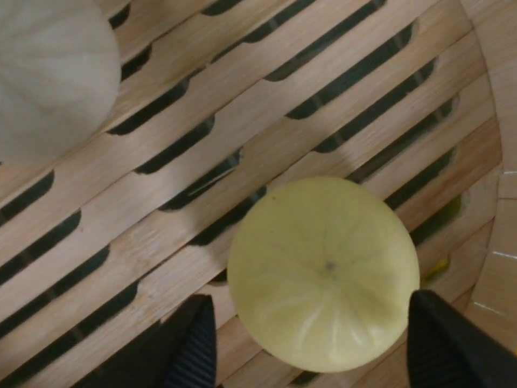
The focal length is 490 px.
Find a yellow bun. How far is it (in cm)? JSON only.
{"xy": [325, 267], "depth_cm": 12.6}
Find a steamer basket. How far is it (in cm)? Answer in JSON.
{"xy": [411, 96], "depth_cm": 17.0}
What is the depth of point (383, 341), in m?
0.128
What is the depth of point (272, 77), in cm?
16.3
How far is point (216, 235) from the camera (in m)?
0.160
